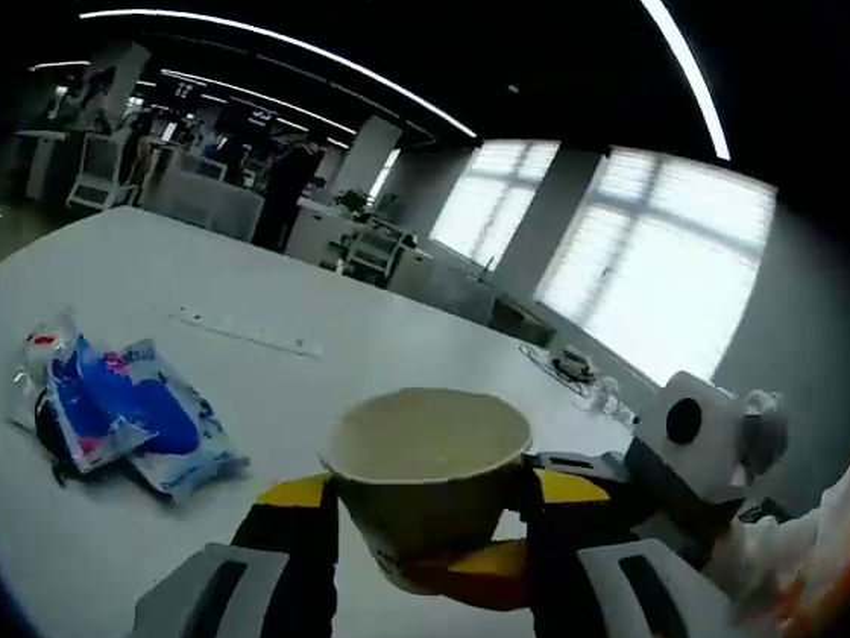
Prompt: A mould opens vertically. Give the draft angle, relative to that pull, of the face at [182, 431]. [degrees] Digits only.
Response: 86

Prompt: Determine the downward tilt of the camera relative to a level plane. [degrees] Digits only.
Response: 15

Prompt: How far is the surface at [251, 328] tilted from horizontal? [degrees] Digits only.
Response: 0

